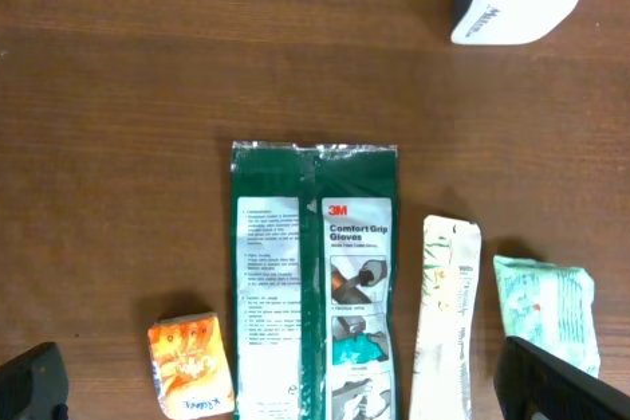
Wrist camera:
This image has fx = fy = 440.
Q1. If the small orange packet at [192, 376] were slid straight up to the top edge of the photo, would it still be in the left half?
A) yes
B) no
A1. A

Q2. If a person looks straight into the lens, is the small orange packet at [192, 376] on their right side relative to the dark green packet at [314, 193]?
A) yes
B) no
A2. A

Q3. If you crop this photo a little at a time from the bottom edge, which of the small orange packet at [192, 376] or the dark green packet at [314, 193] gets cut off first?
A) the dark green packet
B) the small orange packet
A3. B

